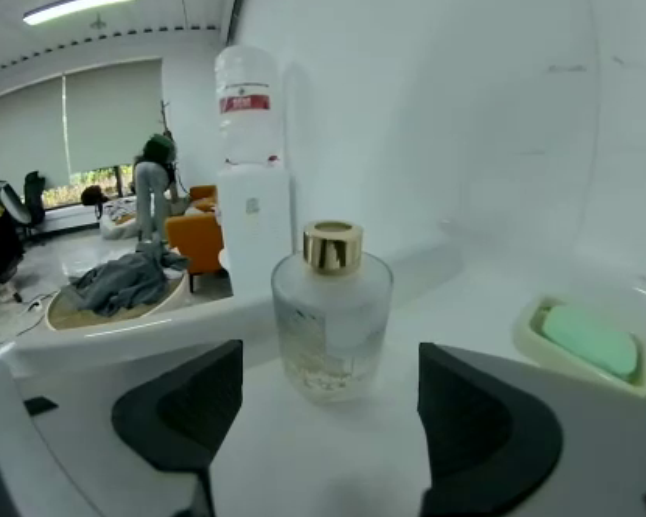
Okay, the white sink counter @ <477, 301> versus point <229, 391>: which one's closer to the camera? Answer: point <229, 391>
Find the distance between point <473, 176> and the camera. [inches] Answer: 10.9
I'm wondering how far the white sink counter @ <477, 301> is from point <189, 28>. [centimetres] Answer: 463.8
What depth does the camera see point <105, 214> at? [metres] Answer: 2.570
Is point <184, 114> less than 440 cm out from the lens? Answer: yep
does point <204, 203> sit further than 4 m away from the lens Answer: nope
